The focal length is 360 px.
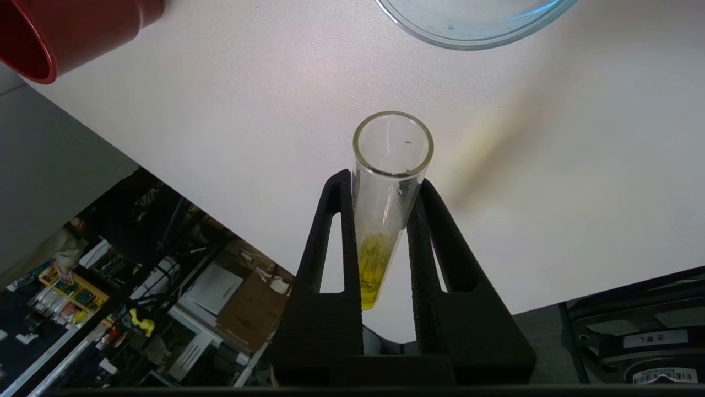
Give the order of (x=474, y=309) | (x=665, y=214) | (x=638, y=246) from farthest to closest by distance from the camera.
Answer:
(x=638, y=246), (x=665, y=214), (x=474, y=309)

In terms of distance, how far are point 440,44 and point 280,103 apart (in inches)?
6.07

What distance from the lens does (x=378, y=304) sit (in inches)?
16.27

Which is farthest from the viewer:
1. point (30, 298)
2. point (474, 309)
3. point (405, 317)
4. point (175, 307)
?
point (175, 307)

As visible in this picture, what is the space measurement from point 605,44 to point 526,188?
0.295 ft

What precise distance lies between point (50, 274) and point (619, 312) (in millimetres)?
2444

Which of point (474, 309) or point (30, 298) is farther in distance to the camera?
point (30, 298)

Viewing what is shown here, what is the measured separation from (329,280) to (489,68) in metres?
0.317

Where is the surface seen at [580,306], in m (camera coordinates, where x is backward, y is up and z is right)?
(-0.272, -0.086, 0.179)

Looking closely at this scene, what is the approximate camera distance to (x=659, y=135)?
0.545 ft

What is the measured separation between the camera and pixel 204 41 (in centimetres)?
26.3

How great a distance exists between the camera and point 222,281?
2.641 m

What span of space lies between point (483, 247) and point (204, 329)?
8.785 ft

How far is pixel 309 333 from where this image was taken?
0.074 metres

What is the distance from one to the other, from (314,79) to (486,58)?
0.112 metres

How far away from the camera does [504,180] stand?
0.222 meters

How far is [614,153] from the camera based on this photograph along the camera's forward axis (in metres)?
0.181

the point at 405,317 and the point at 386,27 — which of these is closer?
the point at 386,27

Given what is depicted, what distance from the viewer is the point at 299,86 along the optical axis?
24.9cm

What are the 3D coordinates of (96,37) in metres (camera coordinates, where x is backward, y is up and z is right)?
(-0.215, 0.097, -0.154)

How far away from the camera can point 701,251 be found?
194 millimetres

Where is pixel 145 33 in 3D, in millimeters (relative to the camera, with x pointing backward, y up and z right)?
(-287, 132, -166)

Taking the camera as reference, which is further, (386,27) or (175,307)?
(175,307)
